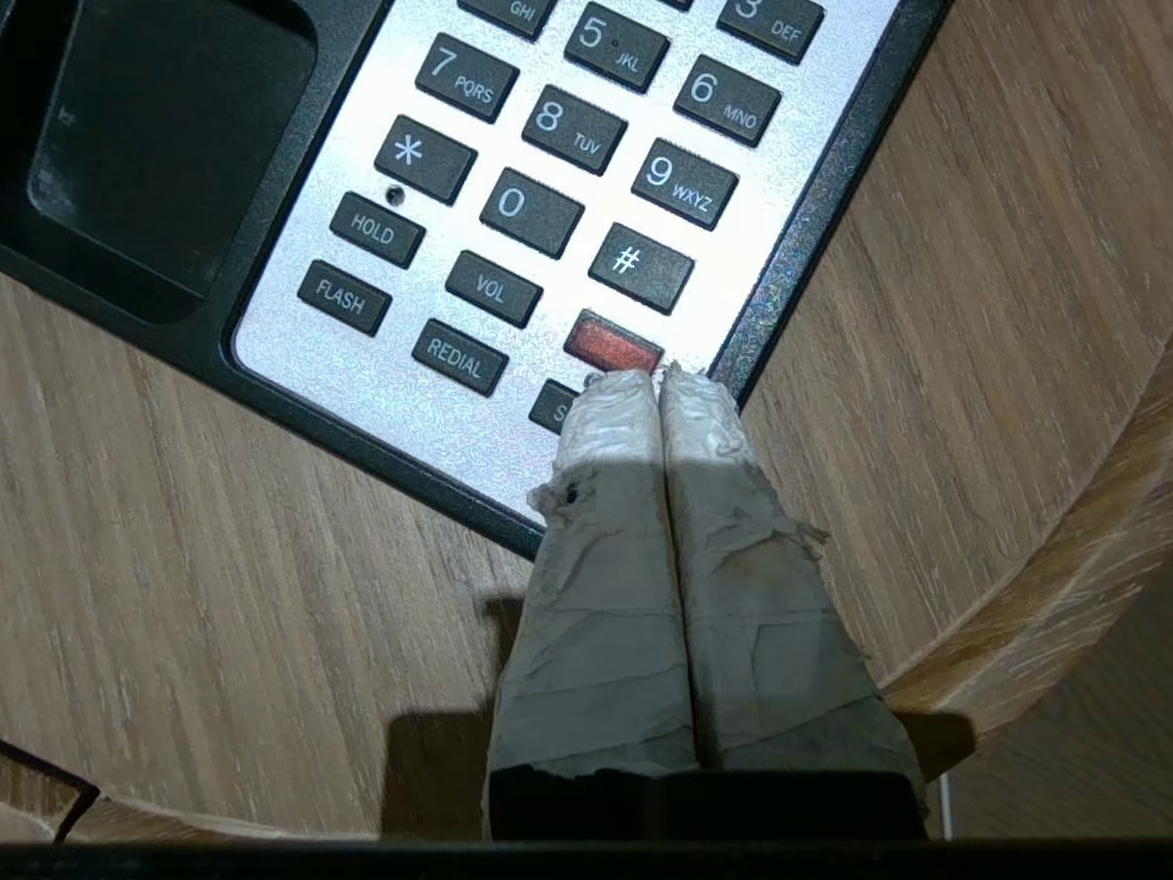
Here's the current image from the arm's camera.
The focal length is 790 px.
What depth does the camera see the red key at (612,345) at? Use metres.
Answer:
0.129 m.
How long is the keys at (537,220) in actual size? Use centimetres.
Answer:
1.5 cm.
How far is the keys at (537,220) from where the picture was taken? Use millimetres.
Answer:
128 mm.
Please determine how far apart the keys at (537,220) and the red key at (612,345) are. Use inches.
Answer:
0.9 in.
